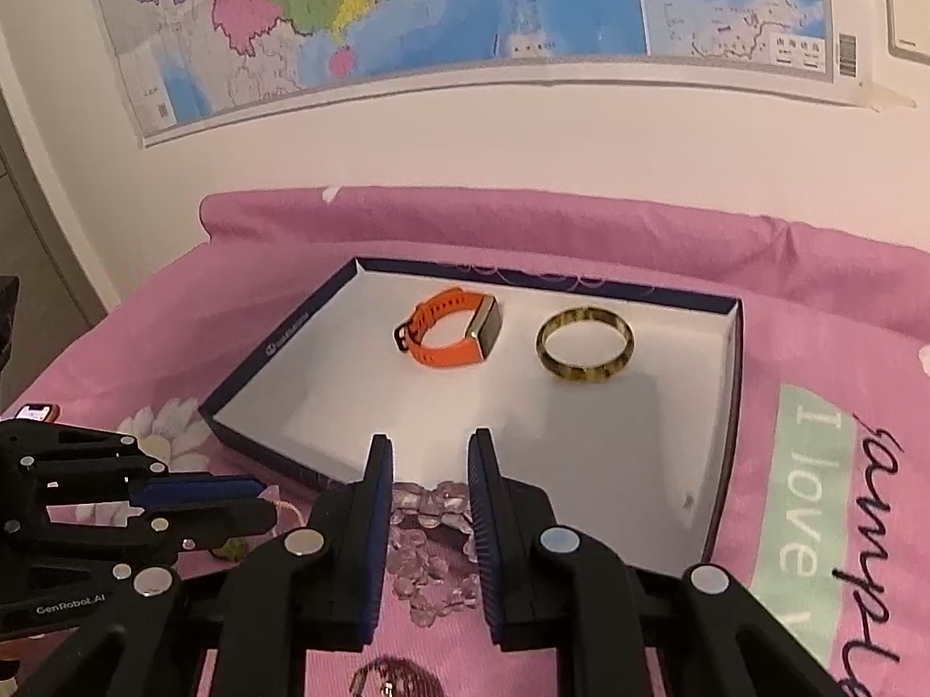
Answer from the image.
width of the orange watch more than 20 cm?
nope

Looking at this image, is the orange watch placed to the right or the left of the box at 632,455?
left

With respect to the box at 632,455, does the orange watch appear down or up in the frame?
up

